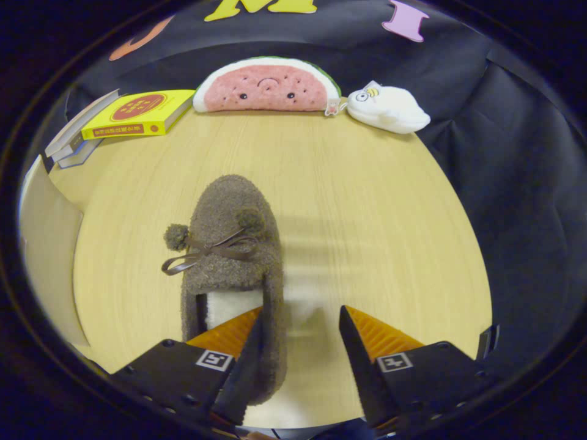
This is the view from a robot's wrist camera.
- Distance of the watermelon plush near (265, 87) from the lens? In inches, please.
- Around 11.1 in
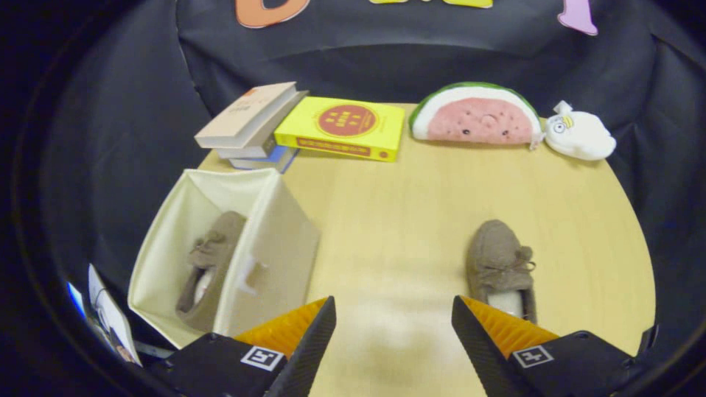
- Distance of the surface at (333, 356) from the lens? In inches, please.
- Around 9.6 in
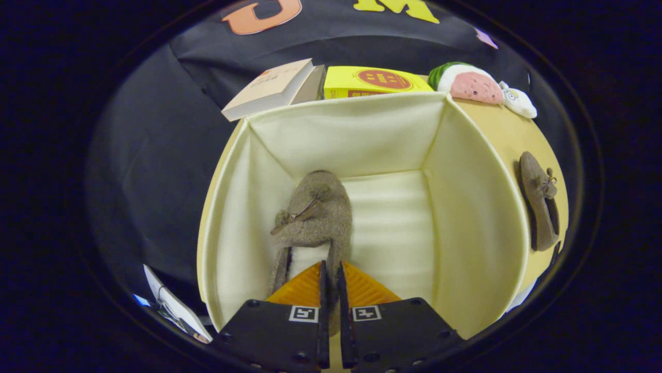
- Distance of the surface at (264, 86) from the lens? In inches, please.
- Around 10.7 in
